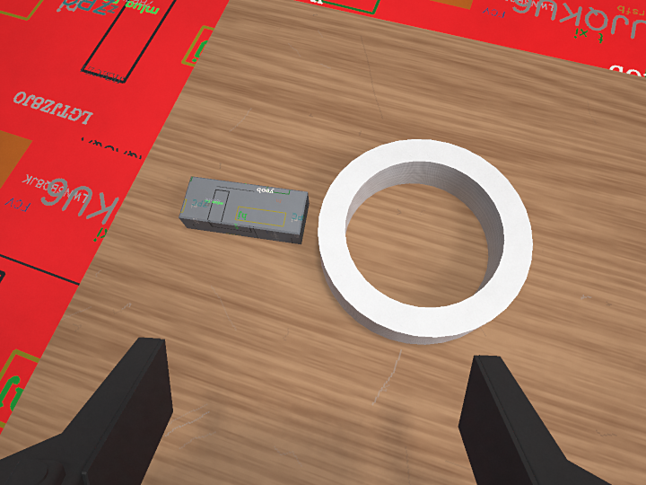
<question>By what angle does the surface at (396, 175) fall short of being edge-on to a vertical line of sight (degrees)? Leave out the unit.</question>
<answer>0</answer>
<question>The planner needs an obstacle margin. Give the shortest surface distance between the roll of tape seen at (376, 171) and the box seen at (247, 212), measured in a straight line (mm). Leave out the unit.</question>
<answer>9</answer>
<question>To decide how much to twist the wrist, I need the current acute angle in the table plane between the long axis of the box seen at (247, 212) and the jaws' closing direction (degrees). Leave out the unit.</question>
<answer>6</answer>
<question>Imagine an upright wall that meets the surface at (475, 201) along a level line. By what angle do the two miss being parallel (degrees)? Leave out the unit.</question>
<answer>0</answer>
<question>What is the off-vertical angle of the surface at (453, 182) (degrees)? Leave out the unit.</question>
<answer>0</answer>
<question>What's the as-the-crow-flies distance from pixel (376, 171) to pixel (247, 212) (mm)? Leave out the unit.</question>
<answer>69</answer>
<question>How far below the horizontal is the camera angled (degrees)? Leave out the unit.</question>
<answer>69</answer>
